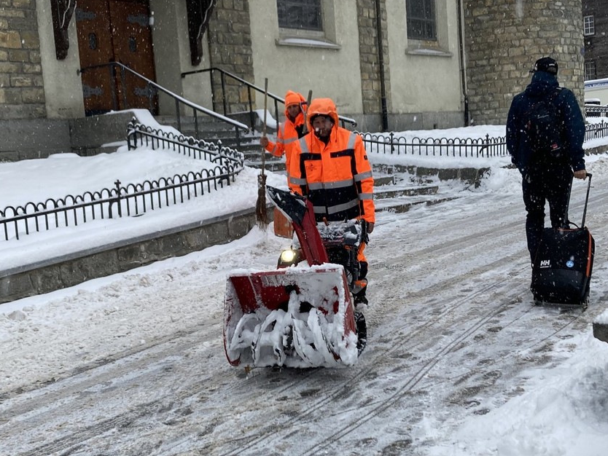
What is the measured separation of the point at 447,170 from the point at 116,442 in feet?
38.5

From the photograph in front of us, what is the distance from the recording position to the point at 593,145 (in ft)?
63.5

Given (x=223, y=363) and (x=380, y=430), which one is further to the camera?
(x=223, y=363)

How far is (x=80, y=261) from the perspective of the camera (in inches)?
327

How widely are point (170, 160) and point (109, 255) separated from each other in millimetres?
3555

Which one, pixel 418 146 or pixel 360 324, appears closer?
pixel 360 324

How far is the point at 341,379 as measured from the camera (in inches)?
203

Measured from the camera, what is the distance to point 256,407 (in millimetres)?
4763

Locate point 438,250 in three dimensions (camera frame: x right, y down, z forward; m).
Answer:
(1.56, 0.26, 9.43)

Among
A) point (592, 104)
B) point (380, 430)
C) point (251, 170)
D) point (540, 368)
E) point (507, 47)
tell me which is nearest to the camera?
point (380, 430)

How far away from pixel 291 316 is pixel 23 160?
9.20 metres

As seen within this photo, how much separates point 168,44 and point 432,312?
423 inches

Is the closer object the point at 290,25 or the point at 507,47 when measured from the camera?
the point at 290,25

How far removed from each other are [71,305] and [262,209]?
2138 mm

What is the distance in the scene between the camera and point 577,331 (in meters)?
5.73

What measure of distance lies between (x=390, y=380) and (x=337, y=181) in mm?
1521

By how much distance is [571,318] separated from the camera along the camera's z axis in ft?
20.0

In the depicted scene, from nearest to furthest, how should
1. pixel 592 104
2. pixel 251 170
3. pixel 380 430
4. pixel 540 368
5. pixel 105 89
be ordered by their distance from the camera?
1. pixel 380 430
2. pixel 540 368
3. pixel 251 170
4. pixel 105 89
5. pixel 592 104

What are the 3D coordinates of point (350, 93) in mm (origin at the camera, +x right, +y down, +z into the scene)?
(1108, -3222, 19566)

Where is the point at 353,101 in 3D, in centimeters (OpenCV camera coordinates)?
(120, -305, 1969)

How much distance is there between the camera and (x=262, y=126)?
15.5 m

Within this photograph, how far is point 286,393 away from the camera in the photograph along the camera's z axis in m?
4.96

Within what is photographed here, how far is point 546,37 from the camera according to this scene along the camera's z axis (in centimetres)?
2268
